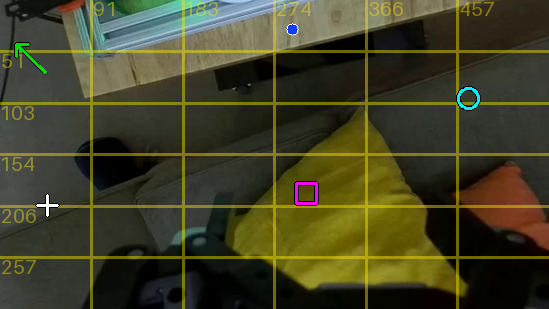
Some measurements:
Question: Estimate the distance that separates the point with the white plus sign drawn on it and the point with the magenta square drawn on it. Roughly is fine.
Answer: I'd say 1.35m.

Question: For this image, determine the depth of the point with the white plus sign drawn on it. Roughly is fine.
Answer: Looks like 1.53m.

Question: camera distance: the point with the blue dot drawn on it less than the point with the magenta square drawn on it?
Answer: Yes

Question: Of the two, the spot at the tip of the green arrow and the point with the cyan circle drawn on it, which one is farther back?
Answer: I'd go with the spot at the tip of the green arrow.

